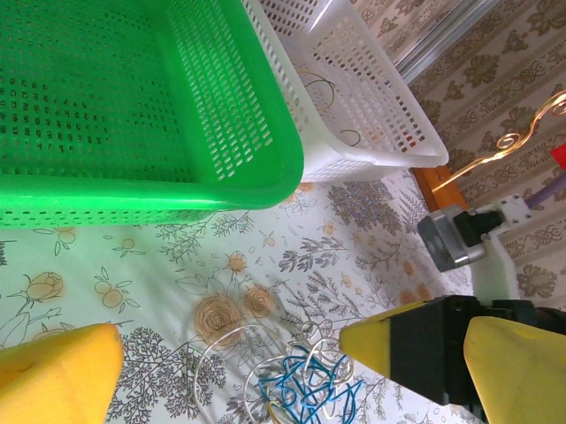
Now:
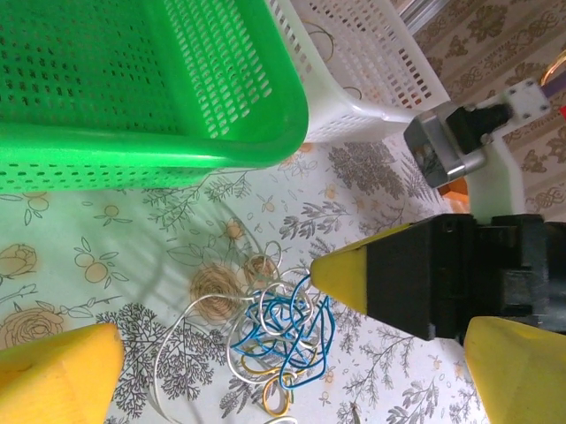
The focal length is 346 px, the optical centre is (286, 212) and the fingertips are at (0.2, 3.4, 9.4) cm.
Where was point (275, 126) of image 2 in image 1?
[273, 173]
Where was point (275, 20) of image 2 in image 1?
[277, 78]
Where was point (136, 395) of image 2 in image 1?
[142, 412]
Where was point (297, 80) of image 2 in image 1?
[295, 132]
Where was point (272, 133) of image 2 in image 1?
[271, 179]
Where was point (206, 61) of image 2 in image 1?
[216, 112]
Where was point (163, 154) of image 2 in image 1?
[175, 199]
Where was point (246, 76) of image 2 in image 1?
[250, 126]
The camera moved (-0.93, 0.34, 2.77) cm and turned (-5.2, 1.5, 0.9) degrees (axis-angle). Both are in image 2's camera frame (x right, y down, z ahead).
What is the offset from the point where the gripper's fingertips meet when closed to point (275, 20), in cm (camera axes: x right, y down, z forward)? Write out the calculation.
In image 1: (277, 78)
Lens distortion: small
Corrected for the turn = (277, 78) rotated by (5.2, -1.5, -0.9) degrees = (265, 41)
Parallax in y = 41 − 20 = 21 px
Pixels from centre = 41 − 212 = -171 px
Depth = (focal length × move down − pixels from centre × move ahead) ÷ parallax = (346 × 0.34 − (-171) × 2.77) ÷ 21 = (117.64 − (-473.67)) ÷ 21 = 591.31 ÷ 21 = 28.2 cm
Right of the camera ≈ -0.9 cm
Down from the camera ≈ -15.8 cm
Offset = (right, down, depth) − fingertips = (-0.9, -15.8, 28.2) − (0.2, 3.4, 9.4) = (-1.1, -19.2, 18.8) cm
Between the fingers? no
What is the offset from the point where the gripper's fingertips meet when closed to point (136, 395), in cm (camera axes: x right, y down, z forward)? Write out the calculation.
In image 1: (142, 412)
Lens distortion: small
Corrected for the turn = (142, 412) rotated by (5.2, -1.5, -0.9) degrees = (141, 376)
Parallax in y = 376 − 395 = -19 px
Pixels from centre = 376 − 212 = 164 px
Depth = (focal length × move down − pixels from centre × move ahead) ÷ parallax = (346 × 0.34 − 164 × 2.77) ÷ (-19) = (117.64 − 454.28) ÷ (-19) = -336.64 ÷ (-19) = 17.7 cm
Right of the camera ≈ -7.8 cm
Down from the camera ≈ 9.5 cm
Offset = (right, down, depth) − fingertips = (-7.8, 9.5, 17.7) − (0.2, 3.4, 9.4) = (-8.0, 6.1, 8.3) cm
Between the fingers? no
